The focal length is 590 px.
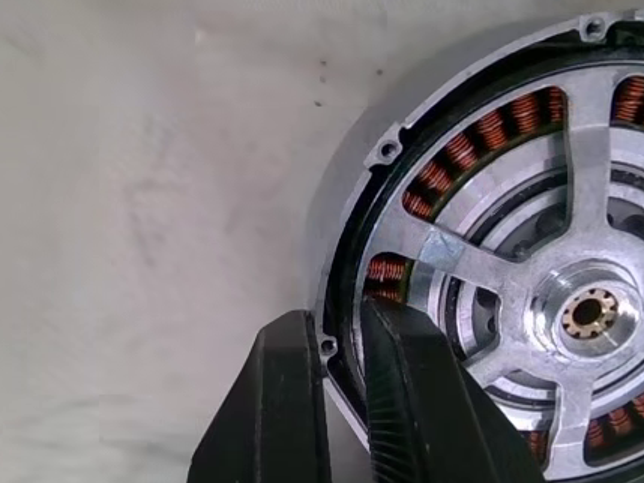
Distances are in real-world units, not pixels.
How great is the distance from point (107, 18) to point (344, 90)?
5.6cm

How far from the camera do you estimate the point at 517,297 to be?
0.106 meters

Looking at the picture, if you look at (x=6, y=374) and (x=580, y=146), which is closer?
(x=580, y=146)

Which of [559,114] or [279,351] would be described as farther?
[559,114]

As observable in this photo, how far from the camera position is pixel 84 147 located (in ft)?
0.448

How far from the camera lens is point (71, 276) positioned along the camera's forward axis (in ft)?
0.459

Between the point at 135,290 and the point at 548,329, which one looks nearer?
the point at 548,329

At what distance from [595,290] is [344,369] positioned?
0.153ft

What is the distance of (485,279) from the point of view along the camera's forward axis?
0.106 meters

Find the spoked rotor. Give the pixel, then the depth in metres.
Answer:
(592,311), 0.109 metres

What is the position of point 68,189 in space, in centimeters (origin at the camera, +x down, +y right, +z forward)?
(-1.2, -6.0, 13.7)

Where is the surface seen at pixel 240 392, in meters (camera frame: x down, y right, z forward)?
(0.018, -0.010, 0.071)

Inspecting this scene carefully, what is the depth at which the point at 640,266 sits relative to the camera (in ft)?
0.351

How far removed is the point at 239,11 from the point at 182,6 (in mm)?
13

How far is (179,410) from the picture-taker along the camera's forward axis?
146 mm

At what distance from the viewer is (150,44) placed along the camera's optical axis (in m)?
0.135

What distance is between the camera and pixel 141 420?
146 millimetres

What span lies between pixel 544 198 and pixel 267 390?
6.5 centimetres
